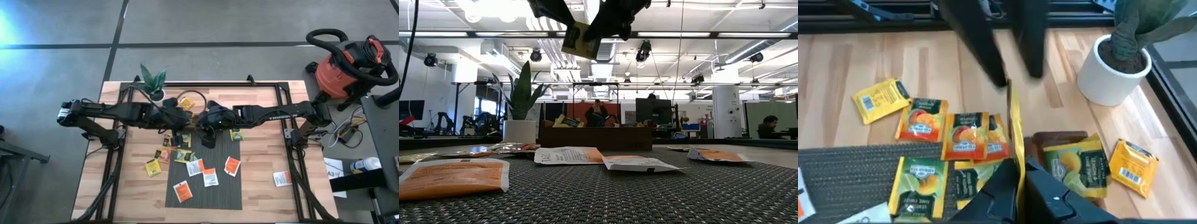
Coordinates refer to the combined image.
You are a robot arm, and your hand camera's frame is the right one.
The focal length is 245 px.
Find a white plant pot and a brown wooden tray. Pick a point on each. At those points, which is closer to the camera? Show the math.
White plant pot: at (1112, 73), depth ≈ 35.9 cm
Brown wooden tray: at (1057, 140), depth ≈ 31.2 cm
Compare the depths: 31.2 < 35.9
Answer: brown wooden tray
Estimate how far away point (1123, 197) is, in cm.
33.9
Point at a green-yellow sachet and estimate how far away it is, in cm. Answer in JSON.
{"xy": [1078, 170], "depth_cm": 29.4}
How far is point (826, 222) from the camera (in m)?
0.285
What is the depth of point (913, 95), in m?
0.392
